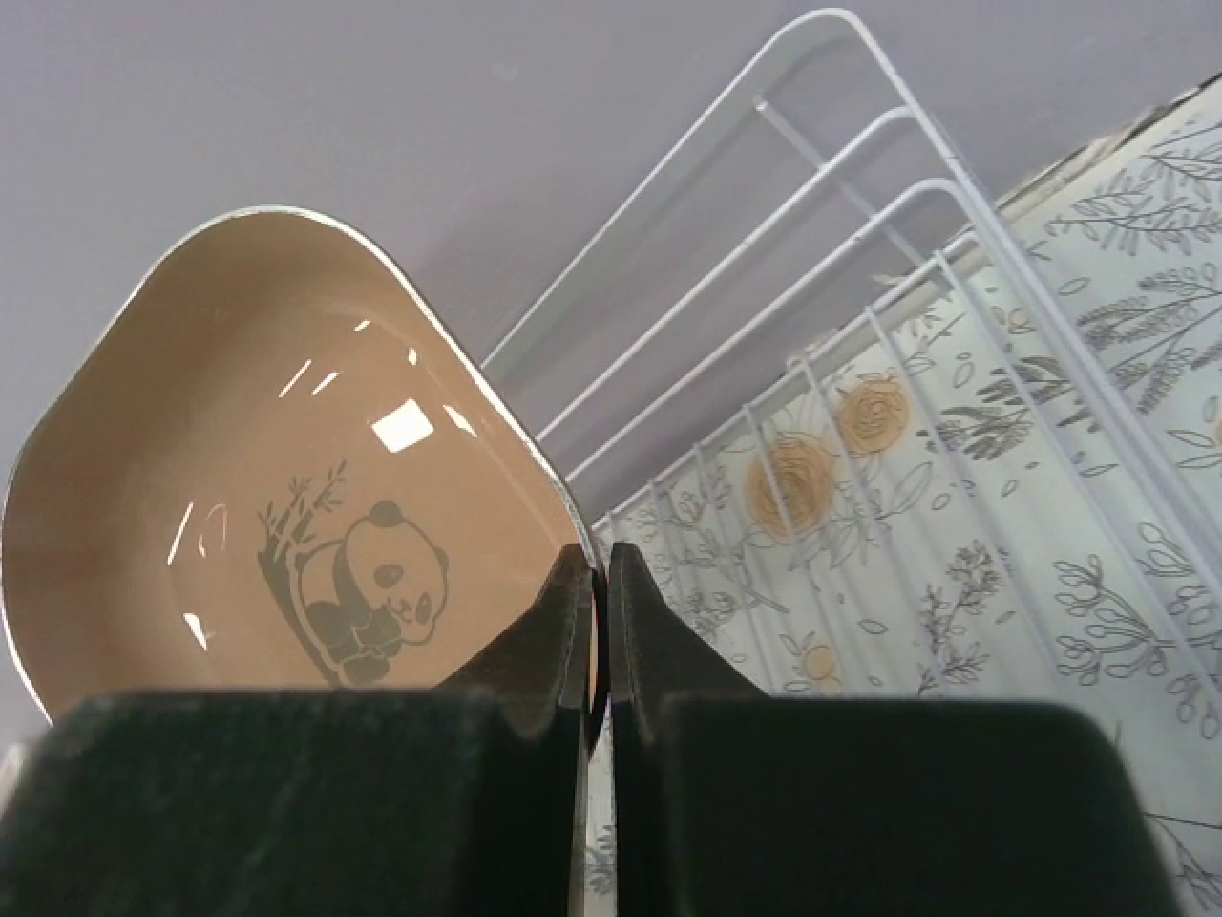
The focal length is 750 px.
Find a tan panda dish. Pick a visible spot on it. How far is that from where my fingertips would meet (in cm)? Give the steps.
Where the fingertips would meet: at (604, 563), depth: about 14.9 cm
Tan panda dish: at (277, 488), depth: about 19.7 cm
Ahead = object depth - fingertip depth = 19.7 - 14.9 = 4.8 cm
Right of the fingertips: about -8.7 cm
Down from the fingertips: about -1.4 cm
Total distance = sqrt(ahead^2 + right^2 + down^2) = sqrt(4.8^2 + (-8.7)^2 + (-1.4)^2) = 10.0 cm
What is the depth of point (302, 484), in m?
0.195
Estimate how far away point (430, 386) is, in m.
0.182
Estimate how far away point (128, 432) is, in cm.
18.8
